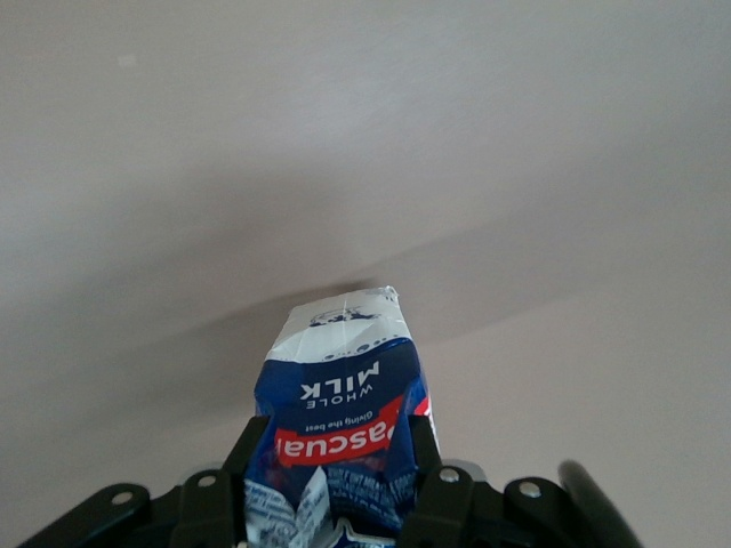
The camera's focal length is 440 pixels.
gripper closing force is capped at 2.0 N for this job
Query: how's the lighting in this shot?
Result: it's fairly dim and soft, with blurry shadows across the plain background.
Query: Who is nearer to the camera, the spot at pixel (248, 240) or the spot at pixel (688, 282)?
Result: the spot at pixel (248, 240)
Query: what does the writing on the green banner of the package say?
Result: the banner is red, not green
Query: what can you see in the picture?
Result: a blue, white and red whole milk package held between black gripper fingers, against a plain greyish surface.
Query: What's the camera's distance to the spot at pixel (507, 222)?
Result: 349 mm
Query: Is the milk at (343, 388) further away from the camera than the spot at pixel (570, 188)?
Result: no
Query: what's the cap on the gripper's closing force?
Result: 2.0 N
Query: I need to know: is the spot at pixel (595, 37) over 200 mm from the camera?
Result: yes
